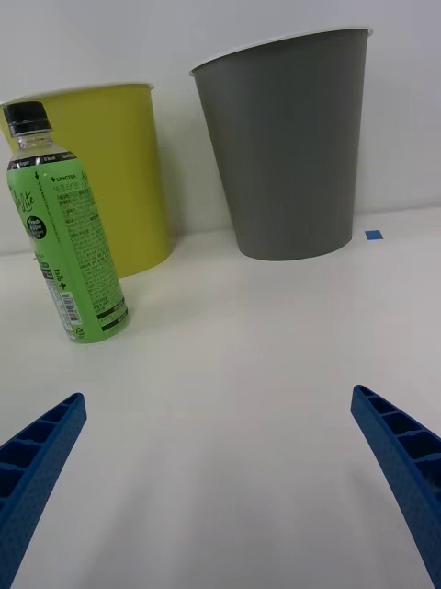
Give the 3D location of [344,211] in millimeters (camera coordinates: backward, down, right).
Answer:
(-441, -103, 154)

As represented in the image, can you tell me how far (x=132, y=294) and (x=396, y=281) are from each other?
0.292 meters

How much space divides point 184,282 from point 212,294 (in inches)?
2.22

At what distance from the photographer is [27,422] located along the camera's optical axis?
0.841 feet

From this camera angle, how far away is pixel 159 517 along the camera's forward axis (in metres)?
0.176

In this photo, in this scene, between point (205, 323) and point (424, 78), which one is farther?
point (424, 78)

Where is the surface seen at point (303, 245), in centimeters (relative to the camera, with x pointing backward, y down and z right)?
(-44.0, -6.1, 10.3)

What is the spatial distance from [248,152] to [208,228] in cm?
24.7

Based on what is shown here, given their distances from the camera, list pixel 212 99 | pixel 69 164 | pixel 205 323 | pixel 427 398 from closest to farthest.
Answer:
pixel 427 398 → pixel 69 164 → pixel 205 323 → pixel 212 99

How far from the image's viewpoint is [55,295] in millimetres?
325

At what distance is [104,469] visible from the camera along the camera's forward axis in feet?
0.681

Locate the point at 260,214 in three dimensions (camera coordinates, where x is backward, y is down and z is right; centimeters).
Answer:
(-43.6, -9.7, 5.0)

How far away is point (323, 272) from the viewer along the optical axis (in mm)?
403

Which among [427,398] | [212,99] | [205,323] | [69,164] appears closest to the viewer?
[427,398]

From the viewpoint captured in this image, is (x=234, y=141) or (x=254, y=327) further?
(x=234, y=141)

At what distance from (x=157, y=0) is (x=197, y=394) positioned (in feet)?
1.756

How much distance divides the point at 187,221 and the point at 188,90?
0.669 feet

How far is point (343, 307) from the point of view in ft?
1.076

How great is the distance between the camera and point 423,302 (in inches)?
12.32

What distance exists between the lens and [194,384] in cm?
26.5

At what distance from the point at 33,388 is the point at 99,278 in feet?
0.350

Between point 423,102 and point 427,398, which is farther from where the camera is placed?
point 423,102

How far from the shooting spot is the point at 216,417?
231 millimetres
